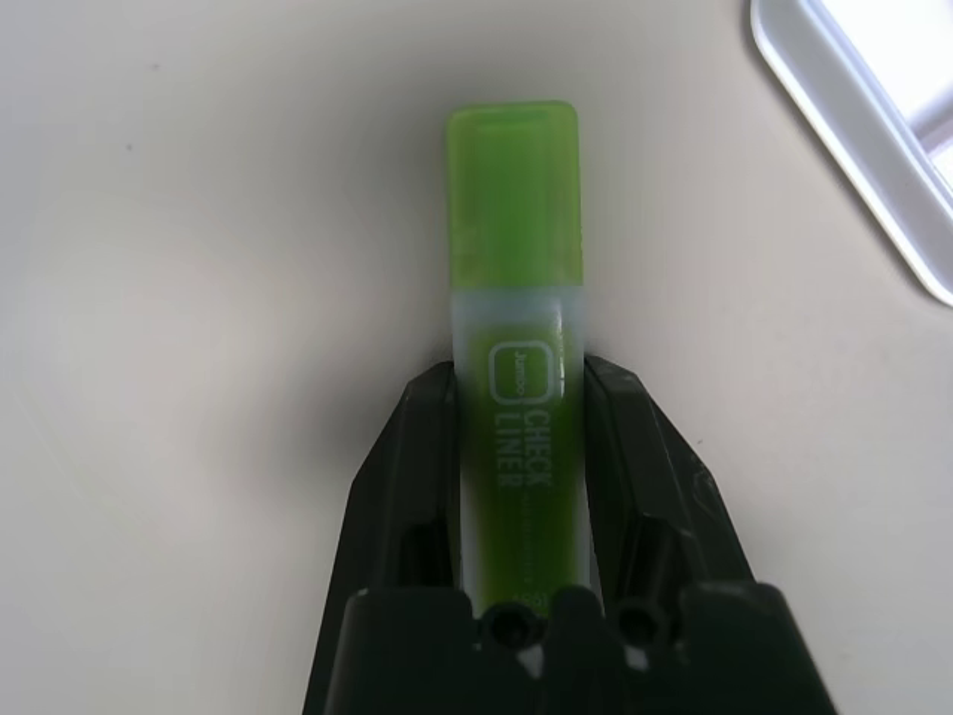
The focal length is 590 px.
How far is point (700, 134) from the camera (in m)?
0.113
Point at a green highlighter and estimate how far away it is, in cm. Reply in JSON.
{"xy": [511, 152], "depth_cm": 10.9}
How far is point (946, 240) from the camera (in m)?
0.111
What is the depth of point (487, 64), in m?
0.113
